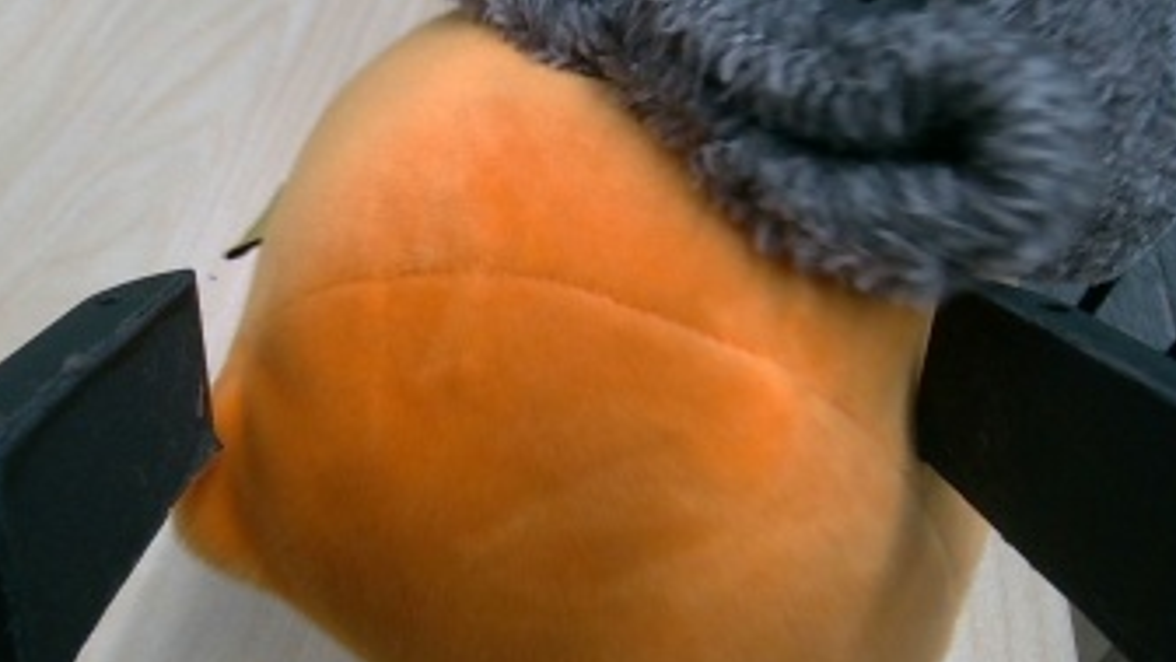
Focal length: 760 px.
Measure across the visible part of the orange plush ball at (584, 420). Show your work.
Physical size ≈ 9.3 cm
Edges: (260, 263), (956, 600)
Size in the image = sqrt((956 - 260)^2 + (600 - 263)^2) = 773 px
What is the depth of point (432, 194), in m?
0.097
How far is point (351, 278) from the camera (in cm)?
8.9
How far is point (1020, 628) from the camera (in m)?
0.148
